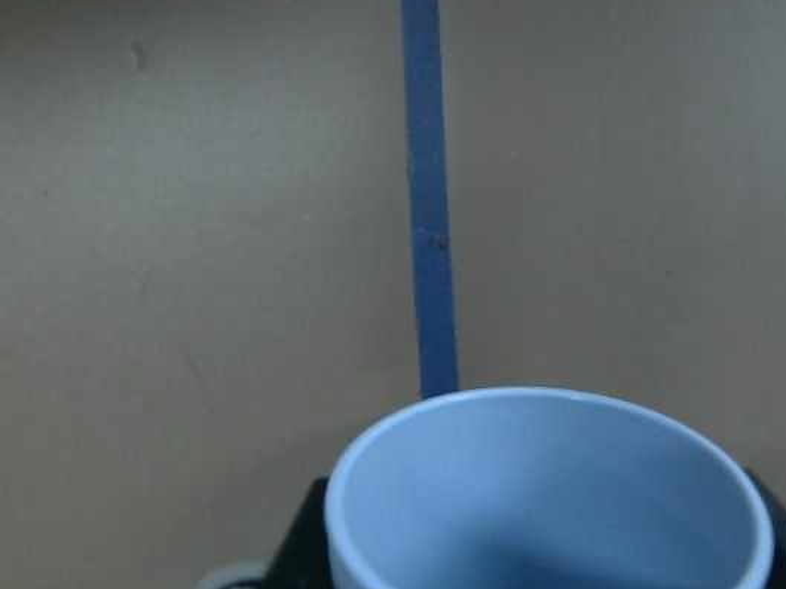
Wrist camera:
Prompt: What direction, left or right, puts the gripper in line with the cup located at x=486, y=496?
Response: Left, that's it.

